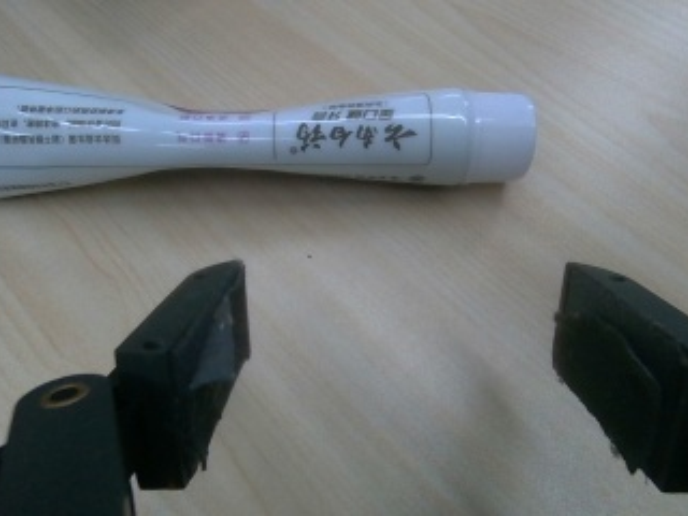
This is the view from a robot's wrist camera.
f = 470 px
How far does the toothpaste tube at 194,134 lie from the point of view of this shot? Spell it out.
thirteen centimetres

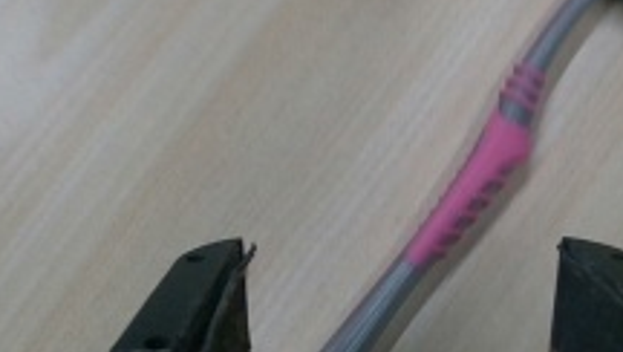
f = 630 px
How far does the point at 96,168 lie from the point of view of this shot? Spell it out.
seventeen centimetres

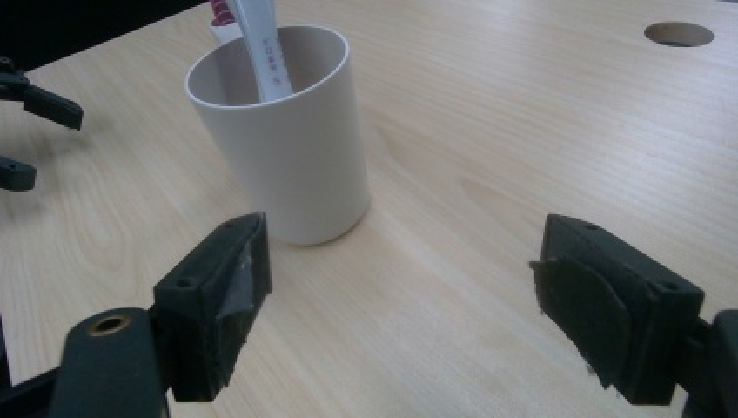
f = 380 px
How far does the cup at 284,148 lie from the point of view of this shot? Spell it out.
sixteen centimetres

